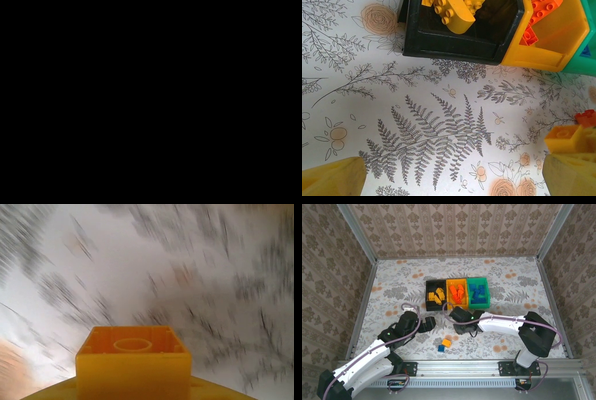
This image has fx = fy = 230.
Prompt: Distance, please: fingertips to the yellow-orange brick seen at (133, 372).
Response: approximately 37 mm

